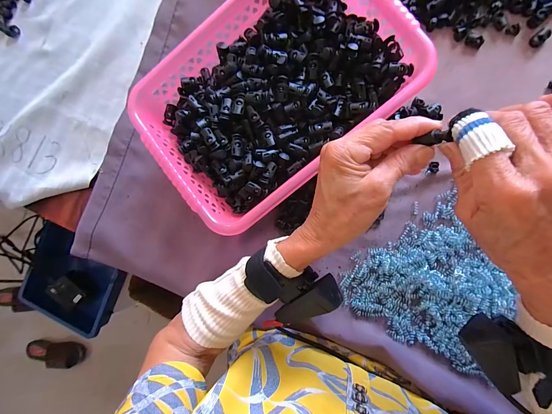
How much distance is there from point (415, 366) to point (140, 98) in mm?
461

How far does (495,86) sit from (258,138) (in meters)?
0.301

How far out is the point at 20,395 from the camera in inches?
51.14

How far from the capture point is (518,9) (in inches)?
13.54

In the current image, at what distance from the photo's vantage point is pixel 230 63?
34.7 cm

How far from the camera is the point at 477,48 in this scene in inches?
14.03

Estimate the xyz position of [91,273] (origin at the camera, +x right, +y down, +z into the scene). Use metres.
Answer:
(-0.496, 0.181, 0.774)

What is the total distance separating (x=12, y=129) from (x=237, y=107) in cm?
39.2

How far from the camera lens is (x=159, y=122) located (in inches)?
14.97

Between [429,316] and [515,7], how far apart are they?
38.8 cm

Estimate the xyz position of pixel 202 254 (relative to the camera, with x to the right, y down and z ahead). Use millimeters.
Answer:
(-103, 68, 401)

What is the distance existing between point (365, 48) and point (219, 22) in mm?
173

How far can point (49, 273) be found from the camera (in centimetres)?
77.2

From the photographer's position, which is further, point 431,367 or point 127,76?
point 127,76

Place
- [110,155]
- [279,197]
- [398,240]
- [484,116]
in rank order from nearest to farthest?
[484,116]
[279,197]
[398,240]
[110,155]

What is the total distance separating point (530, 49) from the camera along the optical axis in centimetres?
34.6

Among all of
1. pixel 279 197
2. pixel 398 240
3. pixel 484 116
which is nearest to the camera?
pixel 484 116

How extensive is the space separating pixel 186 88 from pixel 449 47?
0.338m

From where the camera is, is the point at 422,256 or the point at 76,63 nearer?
the point at 422,256

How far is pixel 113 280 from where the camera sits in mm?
720

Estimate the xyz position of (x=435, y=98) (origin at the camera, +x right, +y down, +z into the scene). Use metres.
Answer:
(0.203, -0.136, 0.360)

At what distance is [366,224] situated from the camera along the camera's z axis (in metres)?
0.215
